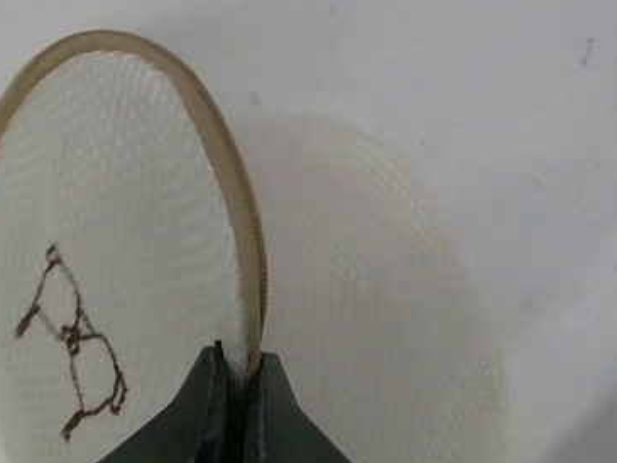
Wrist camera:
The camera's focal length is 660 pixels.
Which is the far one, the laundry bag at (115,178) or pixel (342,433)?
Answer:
Pixel (342,433)
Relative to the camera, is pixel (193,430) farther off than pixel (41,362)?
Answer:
Nope
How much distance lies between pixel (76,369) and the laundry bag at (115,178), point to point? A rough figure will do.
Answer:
6 centimetres
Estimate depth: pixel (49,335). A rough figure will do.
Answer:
20 centimetres
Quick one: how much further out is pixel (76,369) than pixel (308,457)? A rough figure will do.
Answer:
11 centimetres
